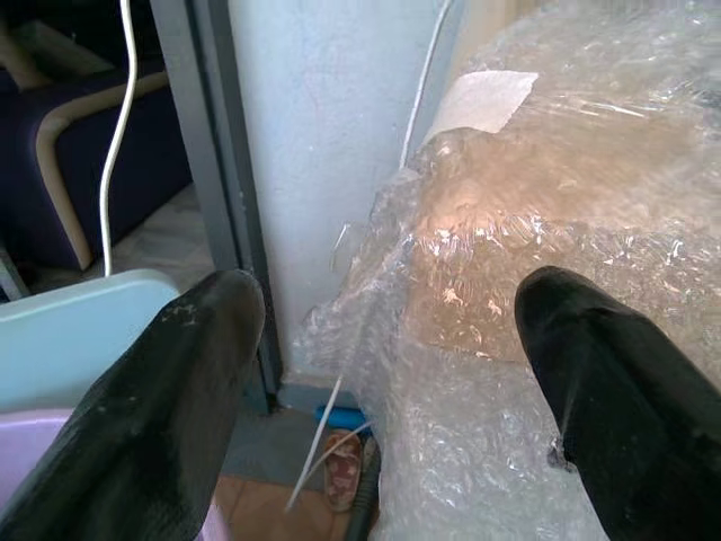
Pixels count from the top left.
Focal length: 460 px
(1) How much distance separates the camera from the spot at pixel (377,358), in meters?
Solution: about 0.183 meters
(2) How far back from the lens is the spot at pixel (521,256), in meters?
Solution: about 0.138 meters
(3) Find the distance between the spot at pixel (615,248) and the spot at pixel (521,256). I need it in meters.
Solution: about 0.026 meters
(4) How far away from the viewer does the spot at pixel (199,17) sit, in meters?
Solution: about 0.608 meters
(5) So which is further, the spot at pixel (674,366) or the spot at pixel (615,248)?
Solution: the spot at pixel (615,248)
